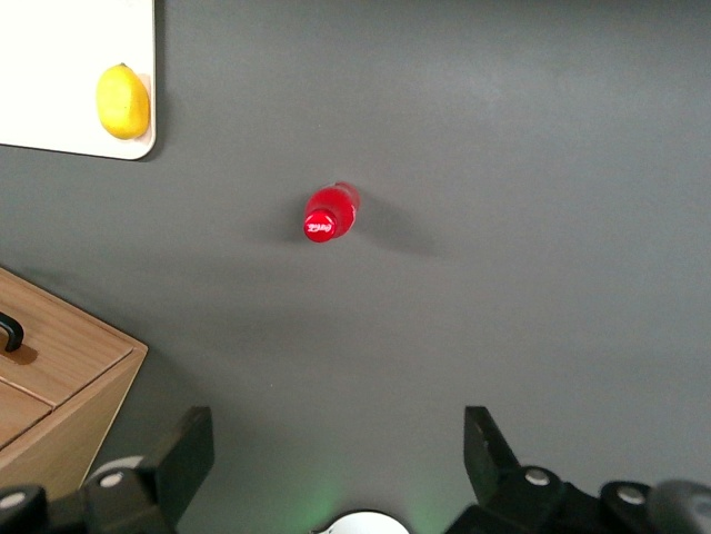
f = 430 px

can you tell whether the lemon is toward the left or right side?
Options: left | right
left
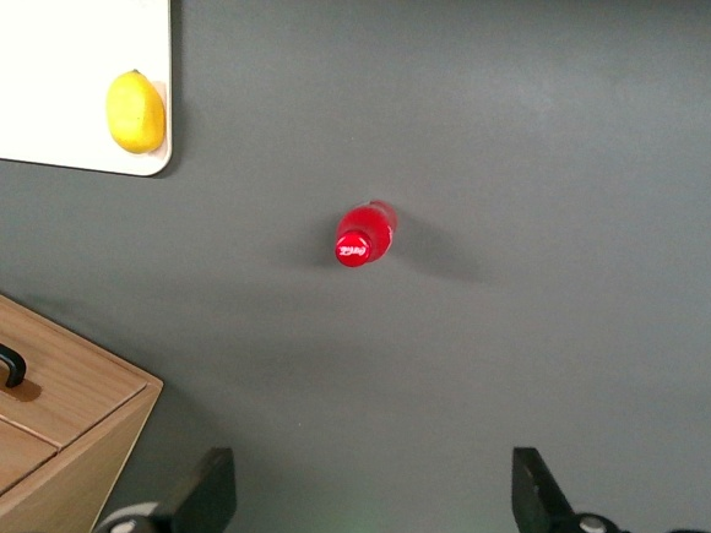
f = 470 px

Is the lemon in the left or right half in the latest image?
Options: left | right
left
